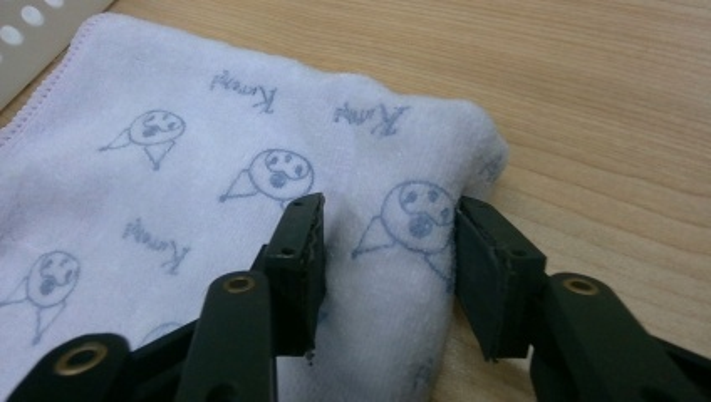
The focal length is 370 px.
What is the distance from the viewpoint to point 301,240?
7.0cm

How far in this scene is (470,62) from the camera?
14.5 centimetres

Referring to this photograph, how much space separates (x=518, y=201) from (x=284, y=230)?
0.079m

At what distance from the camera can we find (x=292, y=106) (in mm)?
116

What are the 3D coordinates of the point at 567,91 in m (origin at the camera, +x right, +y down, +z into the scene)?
(0.077, -0.039, 0.130)

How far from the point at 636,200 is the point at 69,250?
0.176 m

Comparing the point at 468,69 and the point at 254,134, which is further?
the point at 468,69

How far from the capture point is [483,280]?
0.236 ft

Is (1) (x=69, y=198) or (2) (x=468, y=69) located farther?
(2) (x=468, y=69)

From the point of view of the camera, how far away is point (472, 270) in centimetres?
7.7

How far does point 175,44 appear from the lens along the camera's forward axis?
139 millimetres

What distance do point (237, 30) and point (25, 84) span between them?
0.125 metres

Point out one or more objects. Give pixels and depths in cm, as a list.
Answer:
- towel (168, 193): 11.5 cm

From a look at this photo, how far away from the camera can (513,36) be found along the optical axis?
147 mm

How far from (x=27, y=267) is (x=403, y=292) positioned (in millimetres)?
118

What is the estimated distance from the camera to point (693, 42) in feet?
0.422

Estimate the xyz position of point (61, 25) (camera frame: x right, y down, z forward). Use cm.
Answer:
(-16.6, -9.9, 20.4)
